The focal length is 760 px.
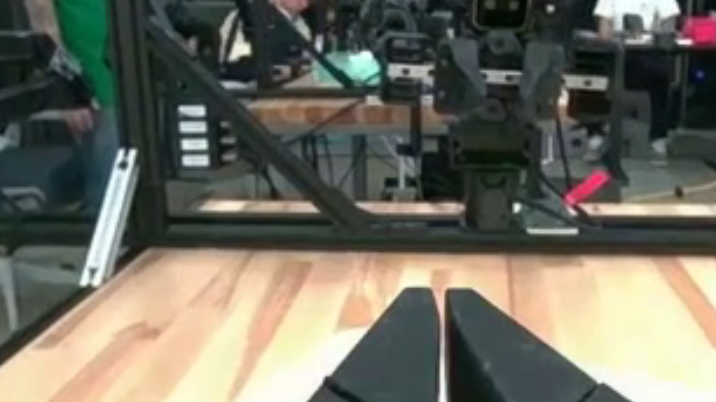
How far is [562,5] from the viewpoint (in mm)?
600

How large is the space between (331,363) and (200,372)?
0.09 m

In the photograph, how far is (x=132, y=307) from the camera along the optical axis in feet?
2.20

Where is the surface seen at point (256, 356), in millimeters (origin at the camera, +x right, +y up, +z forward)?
(-76, -116, 573)

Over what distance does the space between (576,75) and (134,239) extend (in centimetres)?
48.4

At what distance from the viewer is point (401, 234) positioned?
78.5cm

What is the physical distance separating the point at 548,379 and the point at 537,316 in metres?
0.56

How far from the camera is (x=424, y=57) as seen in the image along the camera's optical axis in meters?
0.60

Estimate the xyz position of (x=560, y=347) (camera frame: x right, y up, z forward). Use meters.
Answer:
(0.152, -0.109, 0.568)

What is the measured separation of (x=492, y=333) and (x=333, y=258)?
2.261ft

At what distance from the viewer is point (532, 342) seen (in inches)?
3.36

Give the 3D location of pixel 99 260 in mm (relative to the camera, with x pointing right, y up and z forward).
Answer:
(-248, -57, 741)

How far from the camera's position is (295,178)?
0.80 metres

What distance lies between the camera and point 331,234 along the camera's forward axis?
0.80 meters

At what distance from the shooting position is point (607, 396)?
0.07 meters

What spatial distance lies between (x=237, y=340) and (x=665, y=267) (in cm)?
40.5

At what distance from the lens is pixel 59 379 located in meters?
0.55

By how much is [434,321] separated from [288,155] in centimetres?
70.8
